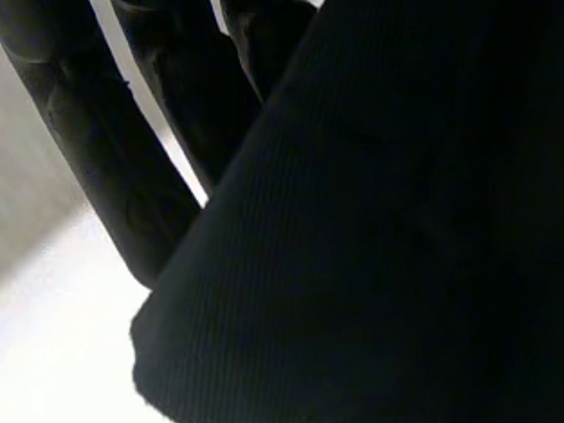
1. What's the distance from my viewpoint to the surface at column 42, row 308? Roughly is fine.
Approx. 21 inches
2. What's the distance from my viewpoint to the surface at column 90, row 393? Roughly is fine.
Approx. 17 inches
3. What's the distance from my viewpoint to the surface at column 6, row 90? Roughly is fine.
Approx. 22 inches
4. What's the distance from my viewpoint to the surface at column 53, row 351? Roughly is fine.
Approx. 19 inches
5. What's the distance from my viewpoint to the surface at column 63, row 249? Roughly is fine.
Approx. 22 inches
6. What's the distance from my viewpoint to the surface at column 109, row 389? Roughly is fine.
Approx. 17 inches
